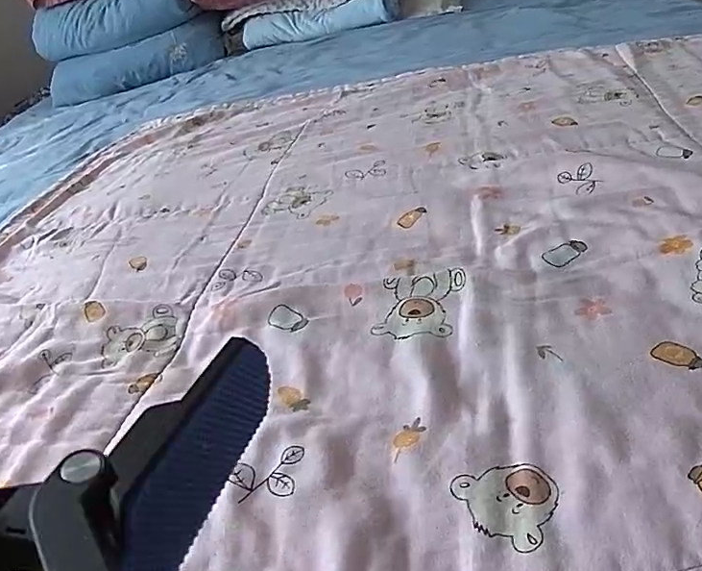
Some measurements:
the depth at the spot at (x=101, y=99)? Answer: 149.2 centimetres
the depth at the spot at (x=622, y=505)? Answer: 17.5 centimetres
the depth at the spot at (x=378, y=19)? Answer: 130.7 centimetres
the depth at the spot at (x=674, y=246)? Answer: 28.4 centimetres
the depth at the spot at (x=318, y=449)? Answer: 24.2 centimetres
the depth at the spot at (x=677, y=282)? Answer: 26.1 centimetres
